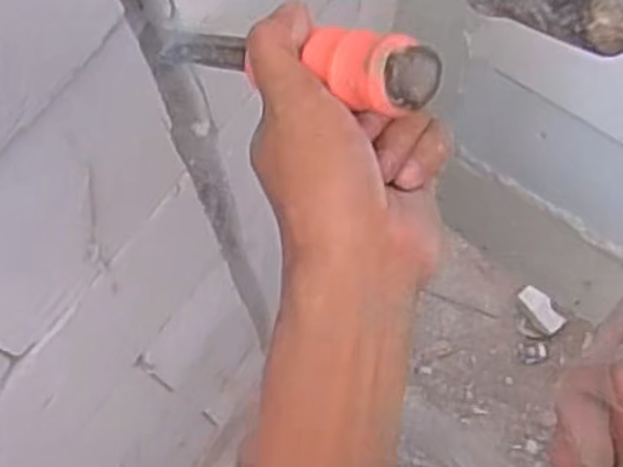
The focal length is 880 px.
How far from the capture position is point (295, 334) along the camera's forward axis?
34.0 cm

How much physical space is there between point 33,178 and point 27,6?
112 mm

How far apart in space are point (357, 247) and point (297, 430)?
0.074 m

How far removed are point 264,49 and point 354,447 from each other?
6.42 inches

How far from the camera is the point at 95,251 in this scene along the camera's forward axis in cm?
56.2

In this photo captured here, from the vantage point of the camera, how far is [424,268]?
360 mm

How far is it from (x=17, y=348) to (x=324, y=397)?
27.6 centimetres

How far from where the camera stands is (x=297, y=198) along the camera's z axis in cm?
34.5

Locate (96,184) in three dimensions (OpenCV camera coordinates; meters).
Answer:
(-0.124, -0.028, 0.511)

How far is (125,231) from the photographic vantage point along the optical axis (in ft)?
1.914

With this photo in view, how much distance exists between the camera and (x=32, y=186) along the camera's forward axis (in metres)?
0.447

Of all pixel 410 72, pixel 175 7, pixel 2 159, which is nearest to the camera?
pixel 410 72

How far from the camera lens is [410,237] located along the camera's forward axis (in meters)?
0.358

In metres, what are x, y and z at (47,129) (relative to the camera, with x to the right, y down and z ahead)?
(-0.126, -0.050, 0.423)

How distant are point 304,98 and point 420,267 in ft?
0.271

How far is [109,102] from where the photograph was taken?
0.465 meters

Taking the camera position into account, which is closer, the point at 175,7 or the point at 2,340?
the point at 175,7

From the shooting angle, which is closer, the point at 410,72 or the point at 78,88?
the point at 410,72

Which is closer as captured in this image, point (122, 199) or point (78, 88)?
point (78, 88)

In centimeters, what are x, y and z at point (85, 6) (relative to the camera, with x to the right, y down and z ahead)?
(-9.9, -9.9, 38.6)

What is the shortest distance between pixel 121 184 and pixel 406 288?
0.248 m

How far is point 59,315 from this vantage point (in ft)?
1.858

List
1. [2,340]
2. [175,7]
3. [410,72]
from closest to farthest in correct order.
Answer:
[410,72] < [175,7] < [2,340]
